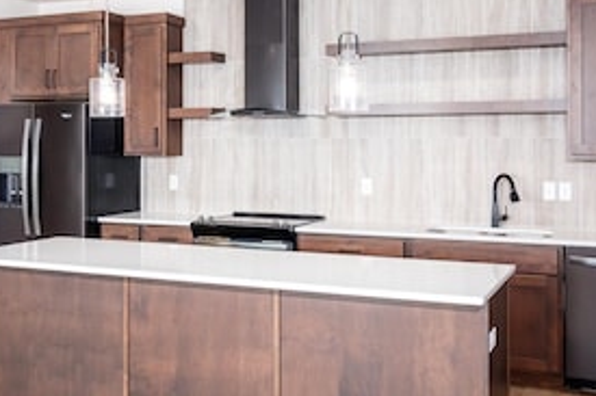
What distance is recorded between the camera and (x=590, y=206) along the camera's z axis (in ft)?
17.7

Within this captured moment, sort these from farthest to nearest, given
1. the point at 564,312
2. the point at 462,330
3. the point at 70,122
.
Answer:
the point at 70,122, the point at 564,312, the point at 462,330

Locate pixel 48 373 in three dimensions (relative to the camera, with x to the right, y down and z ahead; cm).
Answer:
(-119, 84, 397)

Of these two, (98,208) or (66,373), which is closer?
(66,373)

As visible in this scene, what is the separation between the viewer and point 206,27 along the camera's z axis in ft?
20.6

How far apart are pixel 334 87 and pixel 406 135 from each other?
2383 millimetres

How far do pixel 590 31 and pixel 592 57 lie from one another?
148 mm

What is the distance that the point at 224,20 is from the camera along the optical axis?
245 inches

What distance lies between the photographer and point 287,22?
580cm

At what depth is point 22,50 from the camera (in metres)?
6.25

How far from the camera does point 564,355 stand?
4862mm

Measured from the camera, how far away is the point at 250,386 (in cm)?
357

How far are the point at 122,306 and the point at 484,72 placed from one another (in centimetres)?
297

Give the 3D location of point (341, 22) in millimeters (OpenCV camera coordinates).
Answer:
(290, -1211, 5934)

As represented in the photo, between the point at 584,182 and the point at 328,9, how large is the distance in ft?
6.70

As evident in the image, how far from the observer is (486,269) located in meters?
3.64

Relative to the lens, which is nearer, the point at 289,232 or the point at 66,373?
the point at 66,373

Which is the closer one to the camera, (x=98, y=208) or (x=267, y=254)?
(x=267, y=254)

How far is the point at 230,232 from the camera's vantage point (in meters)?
5.54

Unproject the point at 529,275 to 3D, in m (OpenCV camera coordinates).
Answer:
(1.29, 0.44, 4.91)

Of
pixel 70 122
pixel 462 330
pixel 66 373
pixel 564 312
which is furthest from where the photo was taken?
pixel 70 122

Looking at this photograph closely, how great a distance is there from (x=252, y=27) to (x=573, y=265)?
2600 mm

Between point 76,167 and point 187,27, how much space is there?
1381mm
